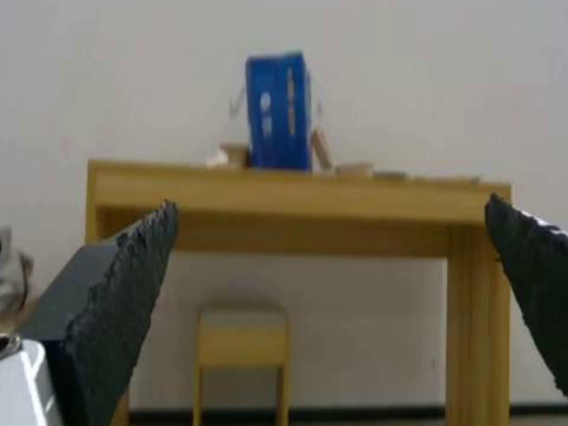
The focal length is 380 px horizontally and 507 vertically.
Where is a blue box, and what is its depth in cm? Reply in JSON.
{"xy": [278, 123], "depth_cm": 133.4}
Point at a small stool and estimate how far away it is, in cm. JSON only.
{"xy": [243, 346], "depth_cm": 137.4}
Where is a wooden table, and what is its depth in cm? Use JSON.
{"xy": [294, 192], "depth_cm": 126.2}
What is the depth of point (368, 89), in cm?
175.8
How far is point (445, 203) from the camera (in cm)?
131.4
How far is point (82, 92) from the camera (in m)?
1.604
